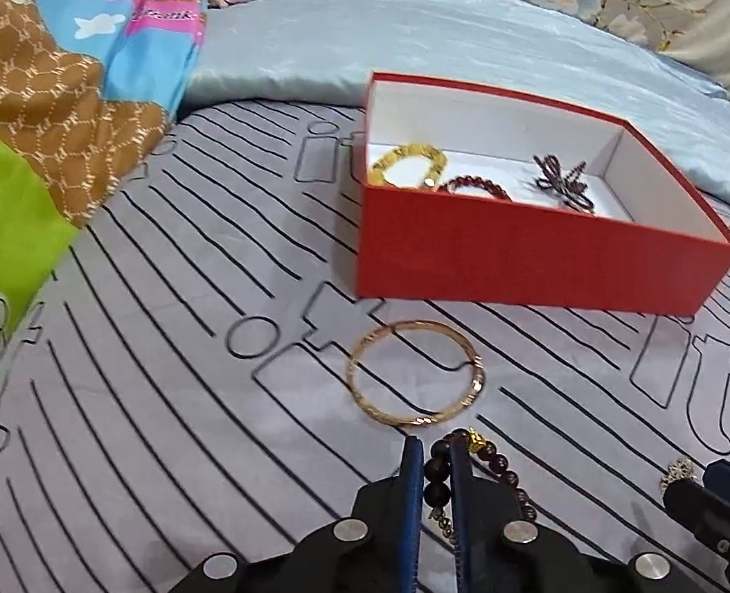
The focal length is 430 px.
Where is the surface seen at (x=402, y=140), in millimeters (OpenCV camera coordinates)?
(27, -129, 335)

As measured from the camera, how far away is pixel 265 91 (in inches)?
14.89

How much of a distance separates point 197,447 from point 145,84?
1.200 feet

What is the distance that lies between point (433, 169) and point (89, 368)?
26.1 centimetres

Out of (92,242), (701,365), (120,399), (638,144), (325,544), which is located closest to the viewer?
(325,544)

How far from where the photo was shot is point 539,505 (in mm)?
146

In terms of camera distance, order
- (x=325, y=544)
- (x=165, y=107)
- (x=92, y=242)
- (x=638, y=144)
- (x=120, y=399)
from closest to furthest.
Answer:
(x=325, y=544) < (x=120, y=399) < (x=92, y=242) < (x=638, y=144) < (x=165, y=107)

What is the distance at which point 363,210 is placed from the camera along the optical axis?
0.18 m

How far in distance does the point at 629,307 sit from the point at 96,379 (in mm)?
293

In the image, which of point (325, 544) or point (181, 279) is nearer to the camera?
point (325, 544)

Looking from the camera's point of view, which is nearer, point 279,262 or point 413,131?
point 279,262

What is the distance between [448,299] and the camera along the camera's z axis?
0.22 meters

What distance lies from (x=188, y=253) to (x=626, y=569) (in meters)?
0.24

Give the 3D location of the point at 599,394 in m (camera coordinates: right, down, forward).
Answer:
(0.115, 0.047, 0.183)

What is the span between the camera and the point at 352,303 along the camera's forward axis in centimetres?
21.6

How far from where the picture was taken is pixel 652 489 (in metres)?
0.15

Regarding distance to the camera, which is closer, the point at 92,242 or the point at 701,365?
the point at 701,365

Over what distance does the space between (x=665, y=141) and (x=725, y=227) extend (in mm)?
256

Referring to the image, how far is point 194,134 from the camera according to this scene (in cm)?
34.5

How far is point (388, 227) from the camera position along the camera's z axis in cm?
18.6

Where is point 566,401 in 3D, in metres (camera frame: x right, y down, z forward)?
(0.095, 0.049, 0.180)

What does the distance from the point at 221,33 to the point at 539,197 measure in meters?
0.48

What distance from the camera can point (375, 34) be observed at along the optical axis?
502mm
